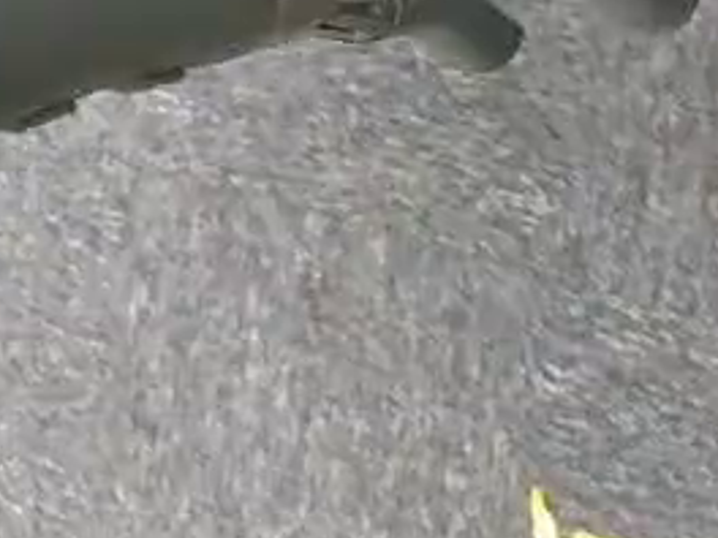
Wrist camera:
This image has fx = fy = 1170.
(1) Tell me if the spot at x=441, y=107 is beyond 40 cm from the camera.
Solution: yes
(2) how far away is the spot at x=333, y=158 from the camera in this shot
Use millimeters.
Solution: 1035 mm
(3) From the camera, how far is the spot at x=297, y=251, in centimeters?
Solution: 106.9 cm
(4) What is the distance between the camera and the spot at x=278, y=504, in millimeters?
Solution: 1100 mm
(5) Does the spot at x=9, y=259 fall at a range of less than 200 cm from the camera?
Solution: yes
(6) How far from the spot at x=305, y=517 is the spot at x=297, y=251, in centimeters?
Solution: 23.6 cm
